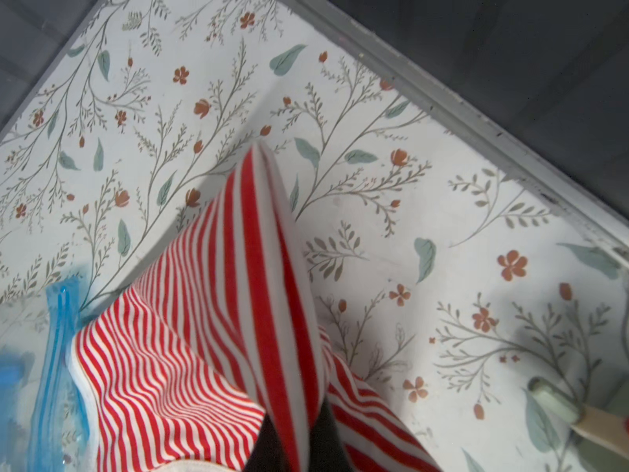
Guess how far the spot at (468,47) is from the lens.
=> I'd say 18.7 cm.
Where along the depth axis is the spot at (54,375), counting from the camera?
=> The camera is 22.6 cm from the spot at (54,375).
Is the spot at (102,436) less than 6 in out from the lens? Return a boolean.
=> False
